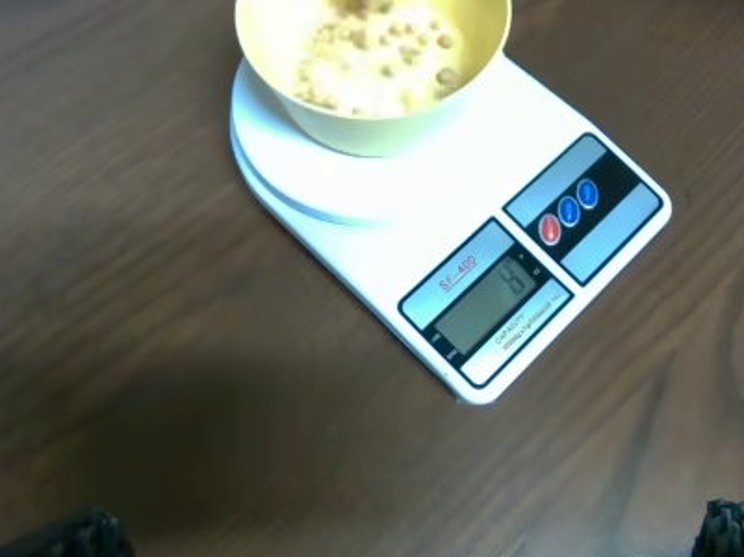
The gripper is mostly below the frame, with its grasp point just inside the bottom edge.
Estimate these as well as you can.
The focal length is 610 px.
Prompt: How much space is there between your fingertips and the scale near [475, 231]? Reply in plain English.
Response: Looks like 21.5 cm.

